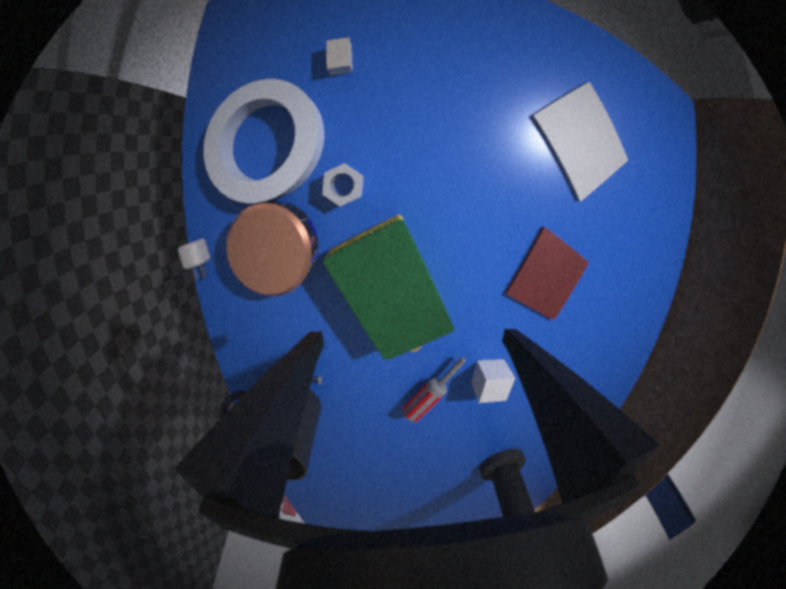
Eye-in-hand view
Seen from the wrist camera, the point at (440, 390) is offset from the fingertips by 0.042 meters right.
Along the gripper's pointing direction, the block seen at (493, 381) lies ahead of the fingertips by 0.092 meters.
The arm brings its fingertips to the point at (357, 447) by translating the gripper 0.067 meters left, 0.289 meters down and 0.120 meters forward.
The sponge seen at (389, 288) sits 0.223 meters from the camera.
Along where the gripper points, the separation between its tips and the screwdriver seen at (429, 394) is 0.101 meters.
